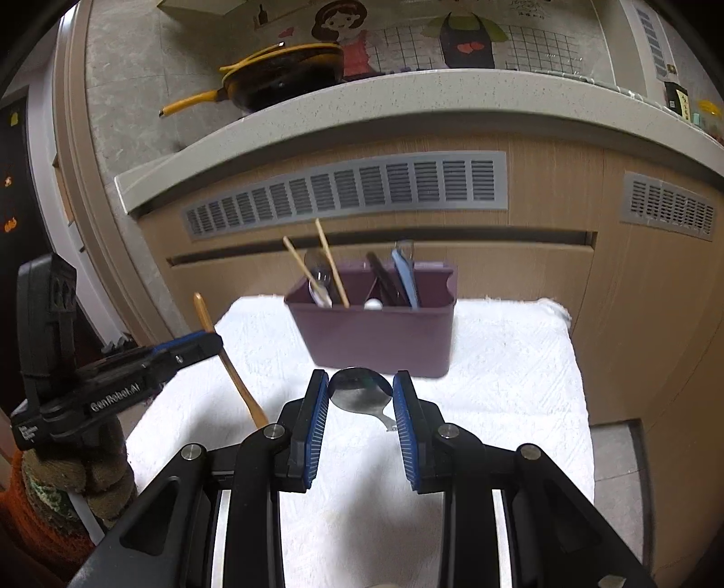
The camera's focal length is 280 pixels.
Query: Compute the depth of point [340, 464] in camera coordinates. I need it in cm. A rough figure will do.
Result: 24
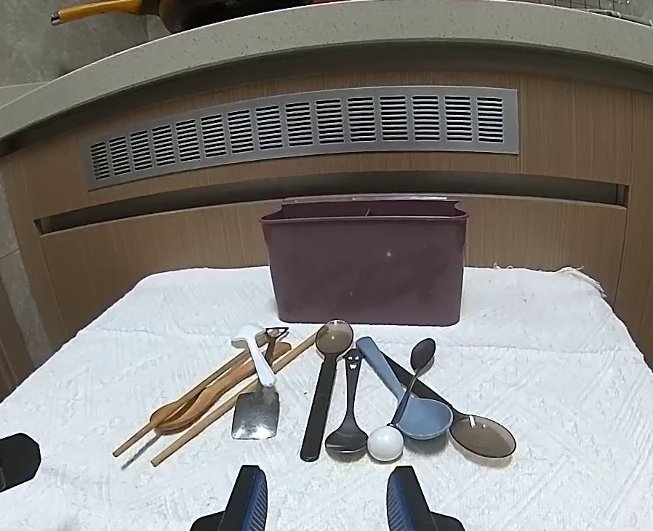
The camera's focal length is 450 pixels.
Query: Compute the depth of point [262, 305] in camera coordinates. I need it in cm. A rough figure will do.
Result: 49
